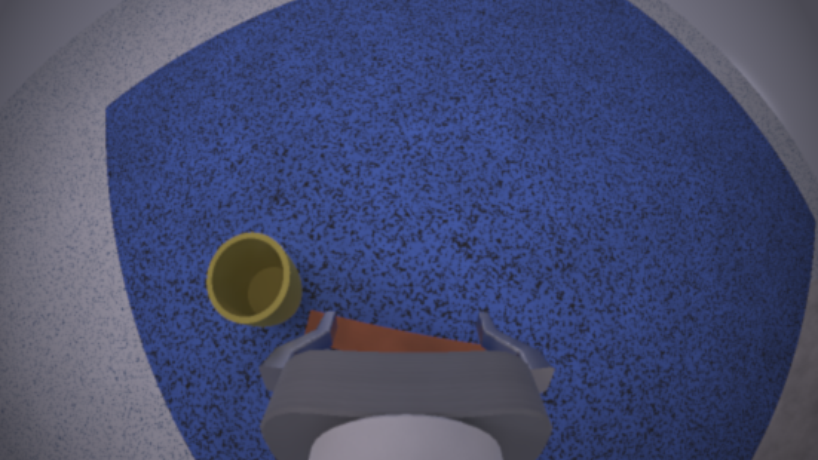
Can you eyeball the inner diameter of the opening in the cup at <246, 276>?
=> around 0.047 m
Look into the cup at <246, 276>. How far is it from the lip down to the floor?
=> around 0.045 m
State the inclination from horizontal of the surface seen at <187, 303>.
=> around 0 degrees
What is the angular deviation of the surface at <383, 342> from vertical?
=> around 90 degrees
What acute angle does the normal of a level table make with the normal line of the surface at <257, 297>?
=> around 1 degree
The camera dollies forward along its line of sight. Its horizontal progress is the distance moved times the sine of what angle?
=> around 23 degrees
